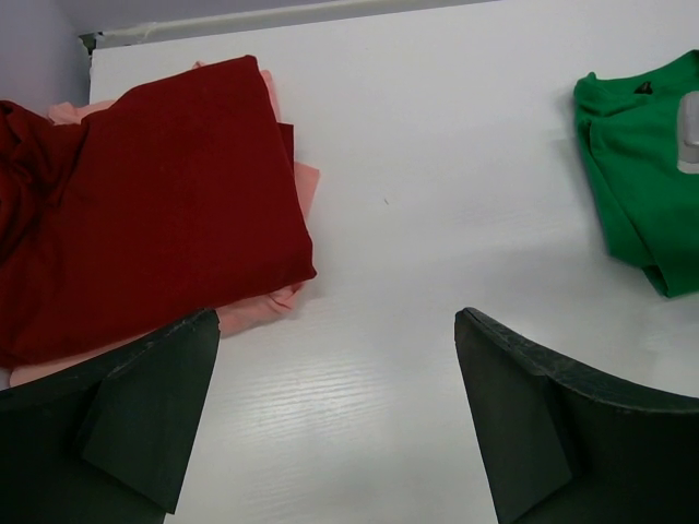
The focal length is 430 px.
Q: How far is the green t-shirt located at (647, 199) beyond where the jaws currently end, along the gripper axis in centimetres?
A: 20.1 centimeters
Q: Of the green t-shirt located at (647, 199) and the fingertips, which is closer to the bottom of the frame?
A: The fingertips
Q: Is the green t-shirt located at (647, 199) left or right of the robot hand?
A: Right
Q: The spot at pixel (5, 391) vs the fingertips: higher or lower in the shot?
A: Lower
